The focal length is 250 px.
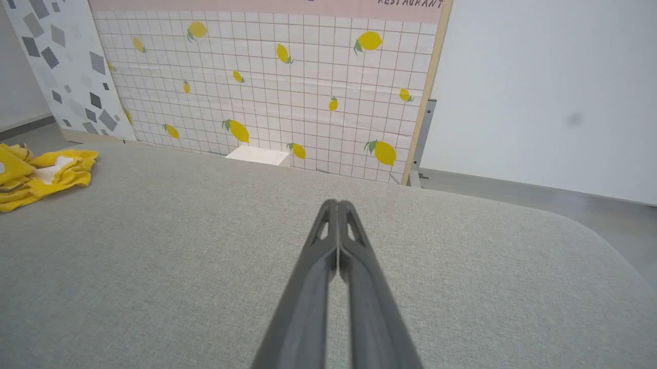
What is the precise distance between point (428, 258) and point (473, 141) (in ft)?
2.788

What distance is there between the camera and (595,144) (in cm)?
88.0

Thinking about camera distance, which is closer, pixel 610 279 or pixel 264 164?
pixel 610 279

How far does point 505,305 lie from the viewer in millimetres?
254

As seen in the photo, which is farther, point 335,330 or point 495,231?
point 495,231

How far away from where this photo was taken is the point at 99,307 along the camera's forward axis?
0.230m

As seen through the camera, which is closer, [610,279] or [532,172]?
[610,279]

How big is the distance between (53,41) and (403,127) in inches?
58.38

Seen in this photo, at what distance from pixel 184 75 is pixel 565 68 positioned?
4.344ft

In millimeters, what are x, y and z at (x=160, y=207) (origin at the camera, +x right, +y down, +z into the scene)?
(-238, 33, 349)

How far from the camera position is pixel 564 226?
1.275 ft

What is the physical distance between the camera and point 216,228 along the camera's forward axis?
1.049 feet

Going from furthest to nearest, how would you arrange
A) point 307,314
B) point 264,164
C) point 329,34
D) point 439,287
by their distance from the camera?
point 329,34, point 264,164, point 439,287, point 307,314

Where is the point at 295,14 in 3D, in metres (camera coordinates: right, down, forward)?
(-0.105, -0.516, 0.760)

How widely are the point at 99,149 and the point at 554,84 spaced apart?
1294 mm

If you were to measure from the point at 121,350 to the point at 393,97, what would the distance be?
834 mm

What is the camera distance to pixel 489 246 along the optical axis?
12.89 inches

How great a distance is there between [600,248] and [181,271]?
55.2 cm

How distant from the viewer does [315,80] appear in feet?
2.779

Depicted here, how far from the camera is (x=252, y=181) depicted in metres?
0.426

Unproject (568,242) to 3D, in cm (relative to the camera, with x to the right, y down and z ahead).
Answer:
(34.0, 8.3, 35.3)

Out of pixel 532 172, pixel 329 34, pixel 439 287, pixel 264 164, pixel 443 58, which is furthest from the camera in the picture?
pixel 532 172

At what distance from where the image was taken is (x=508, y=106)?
34.92 inches
